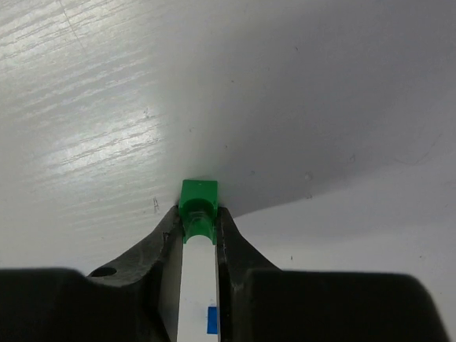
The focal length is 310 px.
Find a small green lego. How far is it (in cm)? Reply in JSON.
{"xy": [199, 200], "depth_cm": 13.2}
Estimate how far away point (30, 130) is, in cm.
12.5
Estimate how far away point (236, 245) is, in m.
0.095
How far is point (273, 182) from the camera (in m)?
0.138
